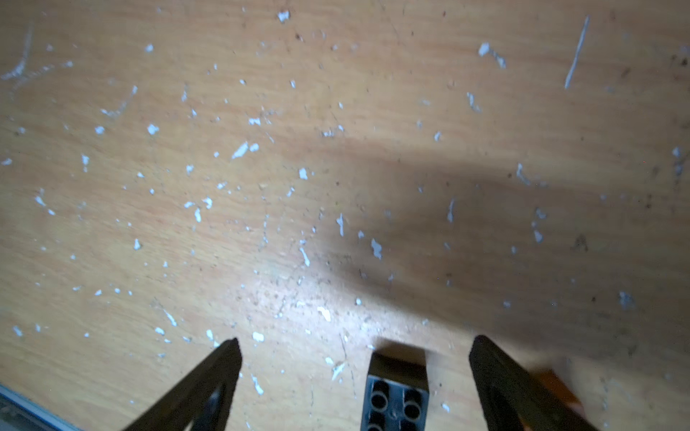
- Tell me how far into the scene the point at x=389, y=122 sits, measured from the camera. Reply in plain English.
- The point at x=389, y=122 has a depth from the camera of 0.137 metres.
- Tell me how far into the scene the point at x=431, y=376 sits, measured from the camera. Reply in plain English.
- The point at x=431, y=376 appears at a camera distance of 0.136 metres.
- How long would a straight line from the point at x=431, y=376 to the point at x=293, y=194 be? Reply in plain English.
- Between the point at x=431, y=376 and the point at x=293, y=194, the distance is 0.127 metres.
